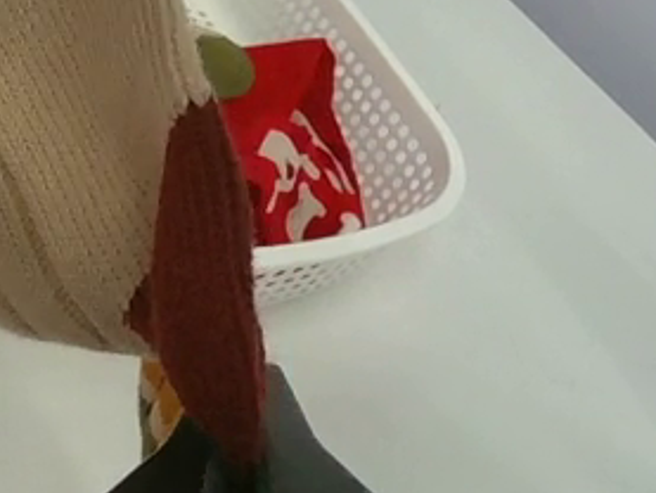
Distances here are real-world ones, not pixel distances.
Q1. Distance from the spot at pixel (320, 88) to the spot at pixel (100, 145)?
A1. approx. 49.2 cm

Q2. Who is nearer to the camera, the spot at pixel (557, 200) or the spot at pixel (363, 157)?
A2. the spot at pixel (363, 157)

Q3. I want to know how far the spot at pixel (320, 88) is from the camera.
A3. approx. 61.5 cm

Q4. So how far away from us is the spot at pixel (100, 145) in this picture?
A4. approx. 13.2 cm

Q5. Please tell me the depth of the spot at pixel (112, 223) as seen from the camera.
A5. approx. 13.6 cm

